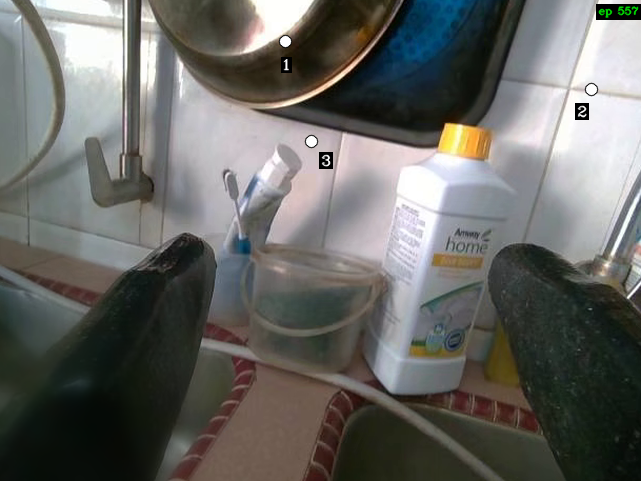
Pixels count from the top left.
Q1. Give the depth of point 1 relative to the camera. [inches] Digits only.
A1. 12.9

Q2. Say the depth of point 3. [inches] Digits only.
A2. 17.1

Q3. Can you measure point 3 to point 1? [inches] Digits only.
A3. 4.7

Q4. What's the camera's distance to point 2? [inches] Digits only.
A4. 14.6

